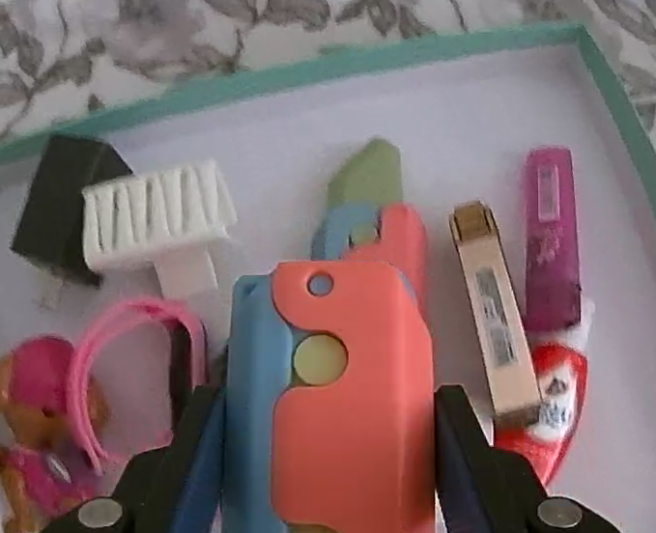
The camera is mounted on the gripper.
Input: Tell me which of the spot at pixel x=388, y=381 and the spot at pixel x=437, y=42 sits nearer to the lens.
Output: the spot at pixel x=388, y=381
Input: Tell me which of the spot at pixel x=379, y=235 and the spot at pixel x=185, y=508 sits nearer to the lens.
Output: the spot at pixel x=185, y=508
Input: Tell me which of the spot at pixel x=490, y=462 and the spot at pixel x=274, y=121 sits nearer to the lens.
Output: the spot at pixel x=490, y=462
